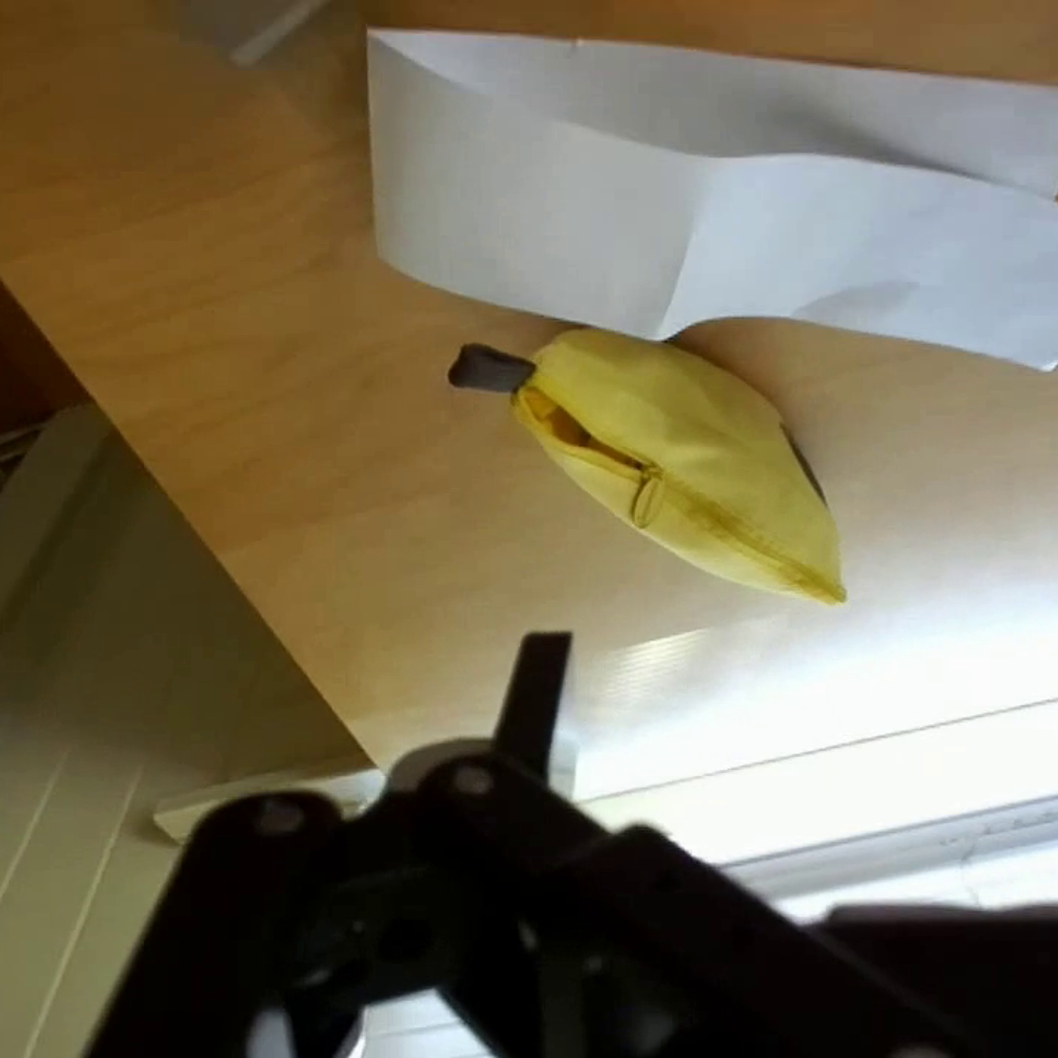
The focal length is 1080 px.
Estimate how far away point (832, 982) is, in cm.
7.7
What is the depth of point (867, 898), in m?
0.63
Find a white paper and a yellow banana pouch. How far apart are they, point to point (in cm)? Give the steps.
White paper: at (883, 243), depth ≈ 45.6 cm
Yellow banana pouch: at (692, 456), depth ≈ 45.3 cm
Difference in the image plane ≈ 12.1 cm
Depth difference = 45.6 - 45.3 = 0.3 cm
Total distance = sqrt(difference in the image plane^2 + depth difference^2) = sqrt(12.1^2 + 0.3^2) = 12.1 cm
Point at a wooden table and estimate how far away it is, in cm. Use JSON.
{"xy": [309, 485], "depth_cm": 52.7}
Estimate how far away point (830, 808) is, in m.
0.69
